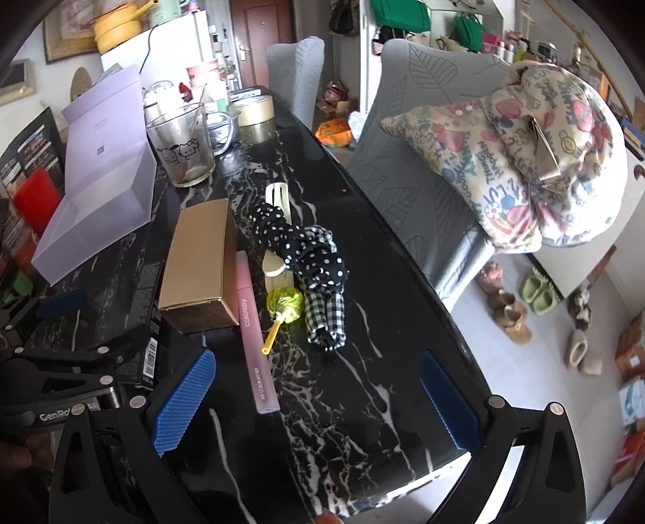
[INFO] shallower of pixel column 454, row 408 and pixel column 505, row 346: Pixel column 454, row 408
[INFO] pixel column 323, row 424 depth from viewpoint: 135 mm
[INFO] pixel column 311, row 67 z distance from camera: 466 mm
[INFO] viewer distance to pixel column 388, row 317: 178 mm
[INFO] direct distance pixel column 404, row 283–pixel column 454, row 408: 135 mm
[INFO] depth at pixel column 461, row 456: 110 mm
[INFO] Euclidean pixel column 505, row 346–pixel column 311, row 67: 1244 mm
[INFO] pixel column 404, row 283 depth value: 196 mm
